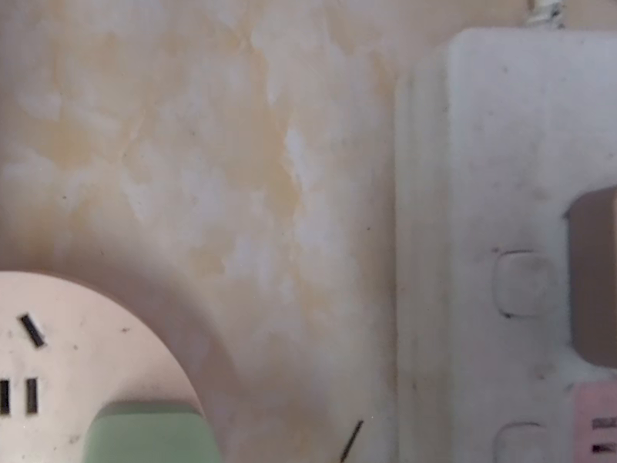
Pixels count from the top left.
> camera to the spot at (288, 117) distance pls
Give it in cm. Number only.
15.8
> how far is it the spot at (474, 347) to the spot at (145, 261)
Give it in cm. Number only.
8.7
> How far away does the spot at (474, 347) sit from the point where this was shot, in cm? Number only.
14.3
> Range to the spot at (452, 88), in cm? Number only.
15.0
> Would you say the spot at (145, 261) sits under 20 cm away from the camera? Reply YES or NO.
YES.
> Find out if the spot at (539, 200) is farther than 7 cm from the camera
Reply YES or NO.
YES.
